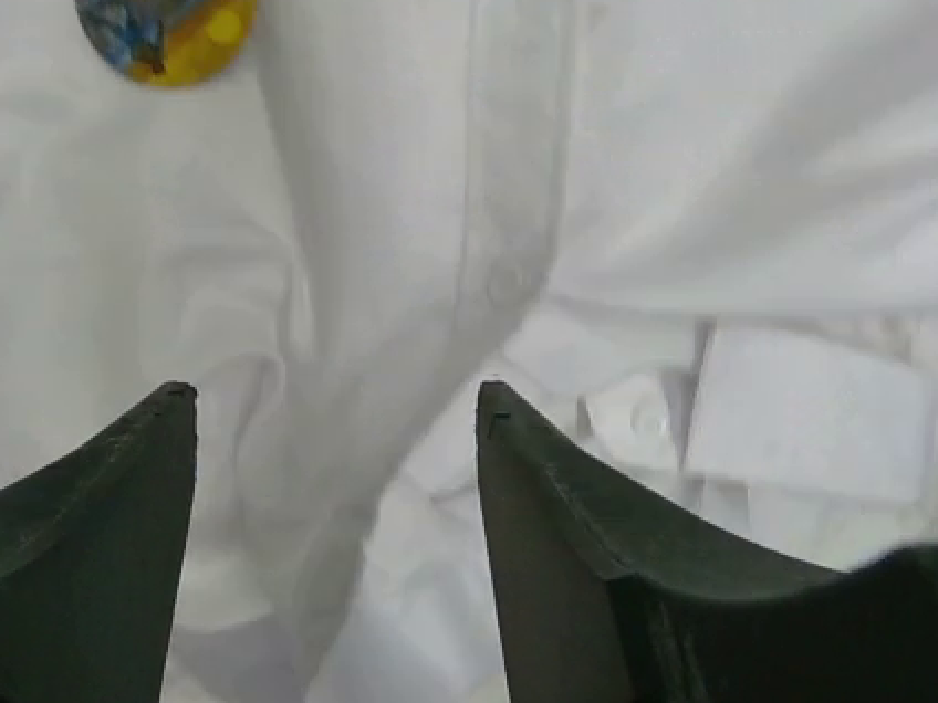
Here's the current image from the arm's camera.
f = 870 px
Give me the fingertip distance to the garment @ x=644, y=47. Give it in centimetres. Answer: Approximately 15.2 centimeters.
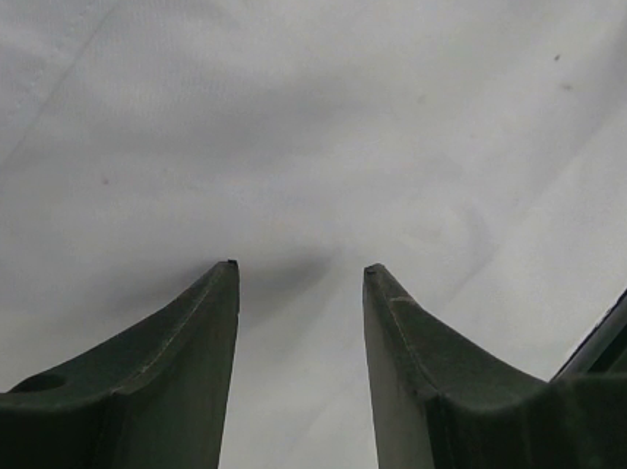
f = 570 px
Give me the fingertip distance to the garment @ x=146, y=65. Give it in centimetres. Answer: Approximately 6.4 centimeters.
